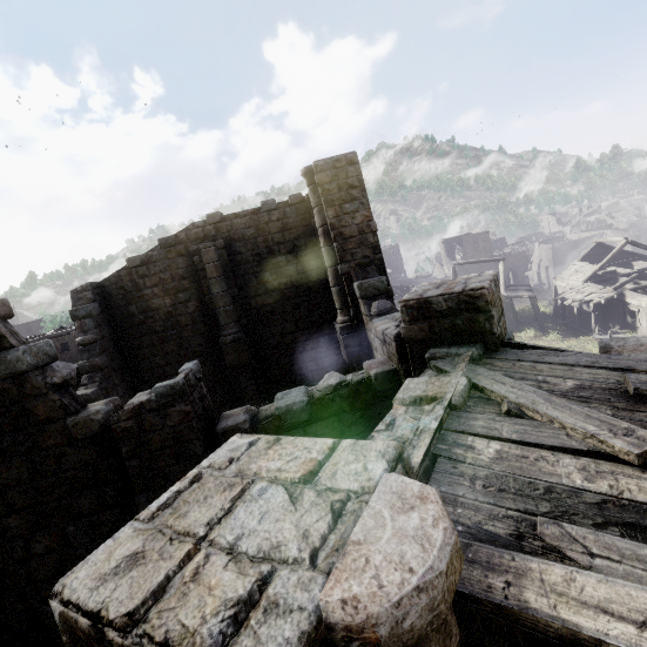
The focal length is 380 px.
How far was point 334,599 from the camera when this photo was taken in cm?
135

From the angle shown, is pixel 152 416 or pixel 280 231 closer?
pixel 152 416

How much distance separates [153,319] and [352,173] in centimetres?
1029

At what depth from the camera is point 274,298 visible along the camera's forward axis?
52.4 ft

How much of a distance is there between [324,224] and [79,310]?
9.91m

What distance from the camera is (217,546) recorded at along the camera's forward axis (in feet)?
5.67

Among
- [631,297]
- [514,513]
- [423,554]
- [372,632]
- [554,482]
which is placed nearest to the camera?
[372,632]

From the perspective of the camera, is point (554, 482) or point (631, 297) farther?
point (631, 297)

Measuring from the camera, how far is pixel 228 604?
1432 mm

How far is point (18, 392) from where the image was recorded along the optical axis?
6.47m

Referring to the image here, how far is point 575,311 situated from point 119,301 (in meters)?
35.6

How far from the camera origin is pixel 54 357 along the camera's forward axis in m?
6.99

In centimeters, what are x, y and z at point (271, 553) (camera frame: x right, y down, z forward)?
(-22, 95, 161)

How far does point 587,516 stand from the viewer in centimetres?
260

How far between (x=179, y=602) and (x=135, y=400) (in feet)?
20.6

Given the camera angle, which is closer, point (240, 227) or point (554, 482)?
point (554, 482)

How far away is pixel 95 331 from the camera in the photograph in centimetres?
1398

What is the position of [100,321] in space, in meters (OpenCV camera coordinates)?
(-8.67, -0.12, 14.48)

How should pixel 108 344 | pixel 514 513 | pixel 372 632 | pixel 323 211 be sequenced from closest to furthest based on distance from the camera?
pixel 372 632 < pixel 514 513 < pixel 323 211 < pixel 108 344

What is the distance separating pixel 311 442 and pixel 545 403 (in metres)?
2.60

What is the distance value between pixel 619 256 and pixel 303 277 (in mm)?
39407

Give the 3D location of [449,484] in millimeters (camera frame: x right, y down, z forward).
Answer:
(965, 1230, 2984)

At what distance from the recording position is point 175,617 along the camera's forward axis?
144 centimetres
